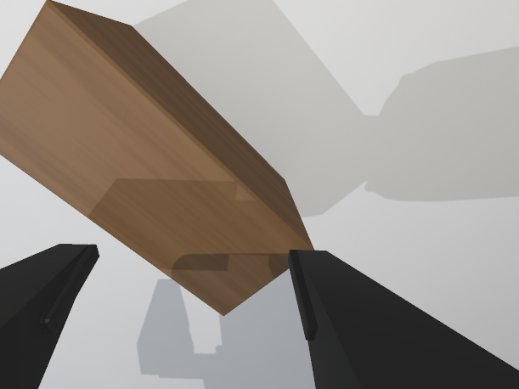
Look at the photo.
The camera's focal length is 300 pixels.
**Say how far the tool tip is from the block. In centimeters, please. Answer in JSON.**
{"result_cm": 3}

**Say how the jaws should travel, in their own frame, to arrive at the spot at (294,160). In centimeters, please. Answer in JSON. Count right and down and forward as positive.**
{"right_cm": 4, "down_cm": 0, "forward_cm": 6}

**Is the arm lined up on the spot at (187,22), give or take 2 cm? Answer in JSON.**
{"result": false}

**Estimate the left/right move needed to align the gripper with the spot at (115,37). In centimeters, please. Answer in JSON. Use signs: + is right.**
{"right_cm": -2}

